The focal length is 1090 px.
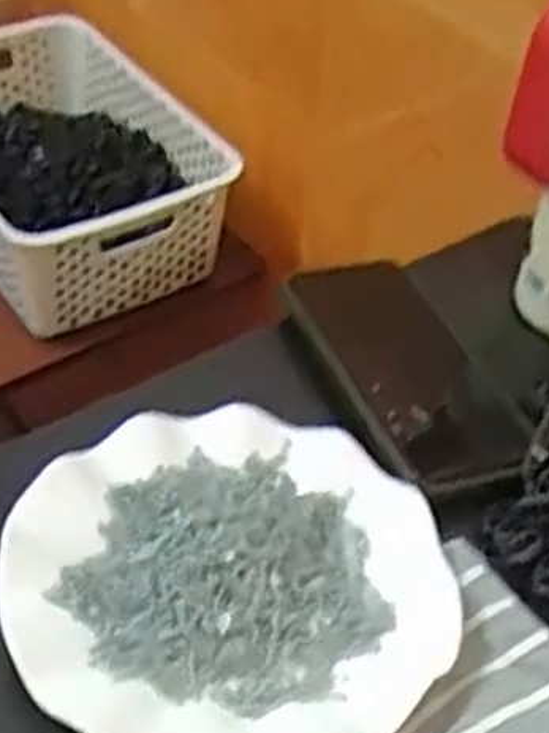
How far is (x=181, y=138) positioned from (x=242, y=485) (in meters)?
0.539

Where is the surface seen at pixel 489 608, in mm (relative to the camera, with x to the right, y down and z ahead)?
(91, 103, 467)

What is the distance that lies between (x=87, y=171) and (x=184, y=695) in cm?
61.3

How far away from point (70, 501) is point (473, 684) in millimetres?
189

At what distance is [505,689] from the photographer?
442 mm

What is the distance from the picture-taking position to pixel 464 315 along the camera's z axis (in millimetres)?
662

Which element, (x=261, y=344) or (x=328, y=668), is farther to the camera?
(x=261, y=344)

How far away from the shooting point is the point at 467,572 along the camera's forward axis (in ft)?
1.573

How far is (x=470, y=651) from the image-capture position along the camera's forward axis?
455mm

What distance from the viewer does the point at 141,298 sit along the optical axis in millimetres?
919

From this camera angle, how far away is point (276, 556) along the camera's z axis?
463mm

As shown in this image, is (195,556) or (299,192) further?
(299,192)

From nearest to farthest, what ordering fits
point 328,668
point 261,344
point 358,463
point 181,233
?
point 328,668, point 358,463, point 261,344, point 181,233

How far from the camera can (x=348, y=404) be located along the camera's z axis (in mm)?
665

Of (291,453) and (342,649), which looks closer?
(342,649)

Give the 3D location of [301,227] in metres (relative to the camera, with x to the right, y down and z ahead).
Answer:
(0.022, -0.117, 0.943)

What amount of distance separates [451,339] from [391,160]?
1.113 feet

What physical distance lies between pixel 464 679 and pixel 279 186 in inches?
22.29

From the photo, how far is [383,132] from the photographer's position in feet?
3.110

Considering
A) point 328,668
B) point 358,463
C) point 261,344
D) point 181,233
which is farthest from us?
point 181,233

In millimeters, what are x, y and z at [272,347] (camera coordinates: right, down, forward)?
(-1, -10, 624)

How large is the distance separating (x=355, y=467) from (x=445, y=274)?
0.646 feet

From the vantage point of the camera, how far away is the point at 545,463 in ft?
1.680
